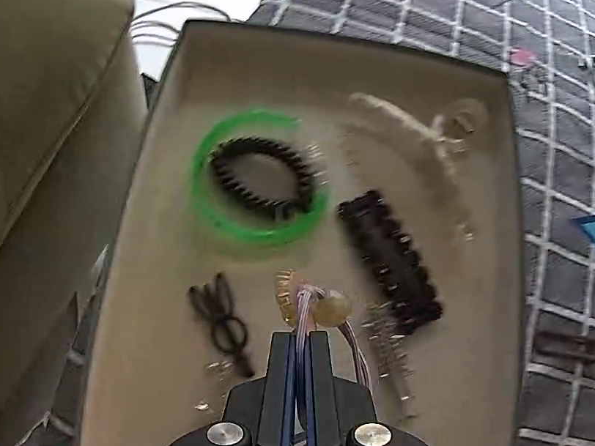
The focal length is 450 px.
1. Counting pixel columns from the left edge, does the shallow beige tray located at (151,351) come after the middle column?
No
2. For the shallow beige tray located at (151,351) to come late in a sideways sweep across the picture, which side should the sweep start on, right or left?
Right
